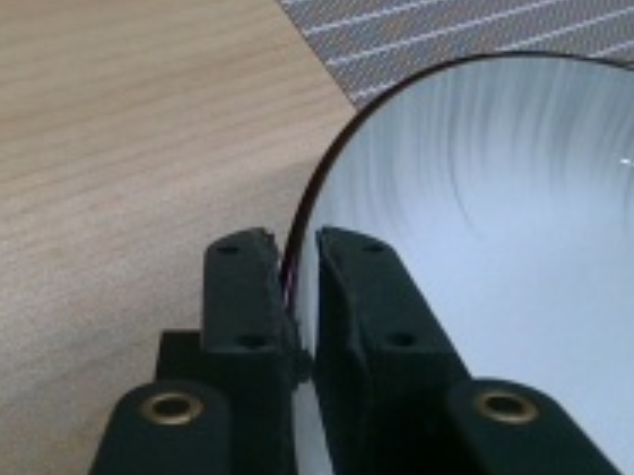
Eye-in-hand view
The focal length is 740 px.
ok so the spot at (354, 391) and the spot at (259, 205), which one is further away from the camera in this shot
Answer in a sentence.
That's the spot at (259, 205).
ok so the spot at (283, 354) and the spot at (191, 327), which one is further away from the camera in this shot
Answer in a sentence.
That's the spot at (191, 327).
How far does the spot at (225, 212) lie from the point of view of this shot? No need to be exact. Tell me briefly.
179 mm from the camera.
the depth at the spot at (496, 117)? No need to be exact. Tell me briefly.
Depth: 175 mm.
